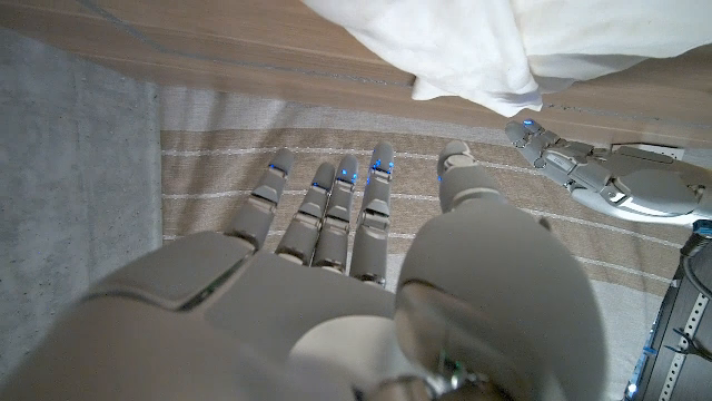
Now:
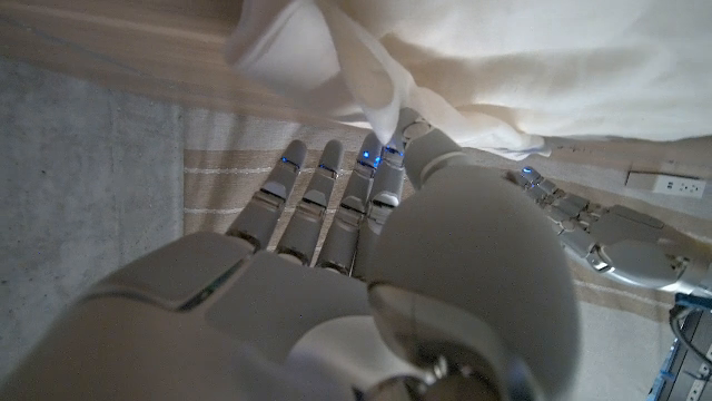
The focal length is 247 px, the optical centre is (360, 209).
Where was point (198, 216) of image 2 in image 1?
[178, 202]
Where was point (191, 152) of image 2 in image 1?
[169, 132]
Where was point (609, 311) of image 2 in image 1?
[597, 283]
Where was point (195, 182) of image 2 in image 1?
[173, 165]
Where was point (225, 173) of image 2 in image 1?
[206, 154]
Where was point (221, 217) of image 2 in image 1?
[203, 202]
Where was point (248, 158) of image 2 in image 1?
[231, 138]
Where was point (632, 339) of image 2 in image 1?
[620, 310]
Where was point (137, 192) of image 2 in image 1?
[108, 173]
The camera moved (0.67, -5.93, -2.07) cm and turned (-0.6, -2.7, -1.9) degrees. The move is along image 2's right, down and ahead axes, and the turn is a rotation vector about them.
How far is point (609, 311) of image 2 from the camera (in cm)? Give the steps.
Match in image 1: (597, 283)
Lens distortion: small, but non-square pixels can throw off triangulation
Estimated depth: about 78.9 cm
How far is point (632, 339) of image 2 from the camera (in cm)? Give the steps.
Match in image 1: (620, 310)
Lens distortion: small, but non-square pixels can throw off triangulation
Estimated depth: about 80.6 cm
